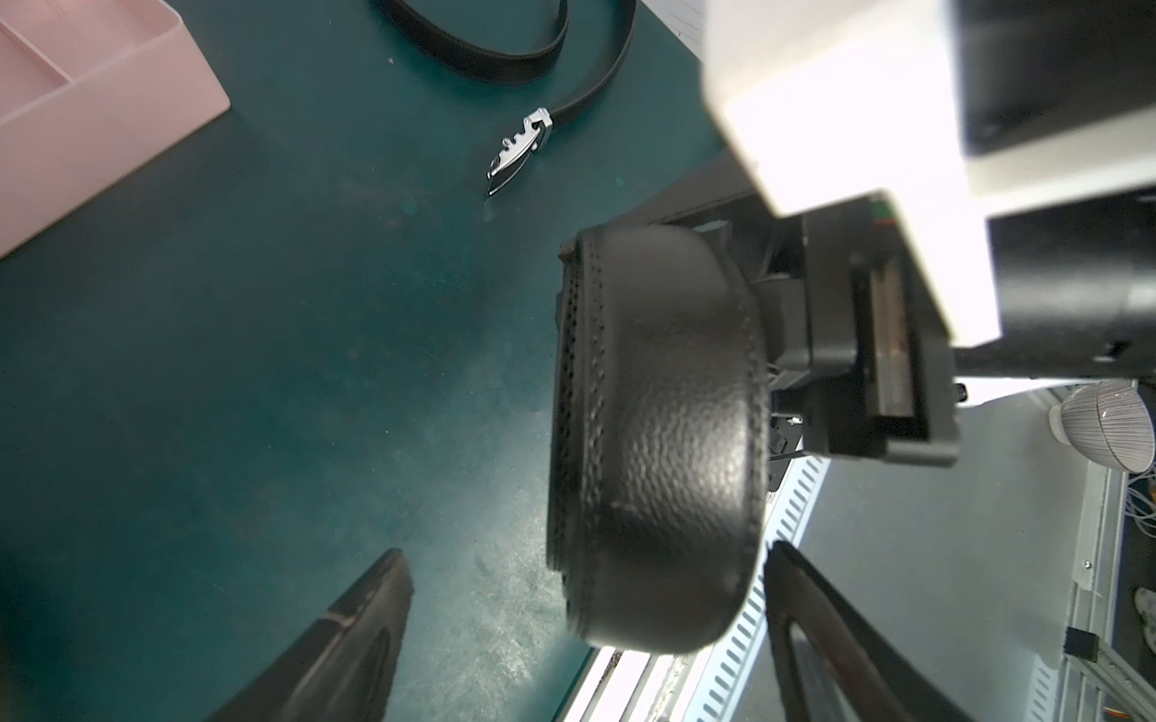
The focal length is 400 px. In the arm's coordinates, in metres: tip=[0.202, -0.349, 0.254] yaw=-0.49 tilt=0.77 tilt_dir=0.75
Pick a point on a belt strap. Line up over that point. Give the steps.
Belt strap: at (503, 68)
Spot straight below the gripper: (574, 581)
Offset right in the image ≈ 0.000 m
Offset up in the image ≈ 0.364 m
Image right, in the arm's axes = (cos(yaw), sin(yaw)) = (cos(-0.49), sin(-0.49)) = (0.882, -0.471)
Image up, in the arm's axes = (-sin(yaw), cos(yaw)) = (0.471, 0.882)
Move = offset right * image right + offset up * image up = 0.000 * (0.882, -0.471) + 0.364 * (0.471, 0.882) = (0.171, 0.321) m
New position = tip + move = (0.202, -0.349) + (0.171, 0.321) = (0.373, -0.028) m
Length of the move = sqrt(0.171^2 + 0.321^2) = 0.364 m
Lined up before the move (within 0.02 m)? 0.364 >= 0.02, so no
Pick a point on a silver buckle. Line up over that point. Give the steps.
Silver buckle: at (527, 141)
Spot straight below the gripper: (574, 581)
Offset right in the image ≈ 0.025 m (as if seen from straight overhead; perspective puts the point's pixel left of the landing spot)
Offset up in the image ≈ 0.295 m
Image right, in the arm's axes = (cos(yaw), sin(yaw)) = (cos(-0.49), sin(-0.49)) = (0.882, -0.471)
Image up, in the arm's axes = (-sin(yaw), cos(yaw)) = (0.471, 0.882)
Move = offset right * image right + offset up * image up = 0.025 * (0.882, -0.471) + 0.295 * (0.471, 0.882) = (0.161, 0.248) m
New position = tip + move = (0.202, -0.349) + (0.161, 0.248) = (0.363, -0.101) m
Length of the move = sqrt(0.161^2 + 0.248^2) = 0.296 m
Lined up before the move (within 0.02 m)? 0.296 >= 0.02, so no
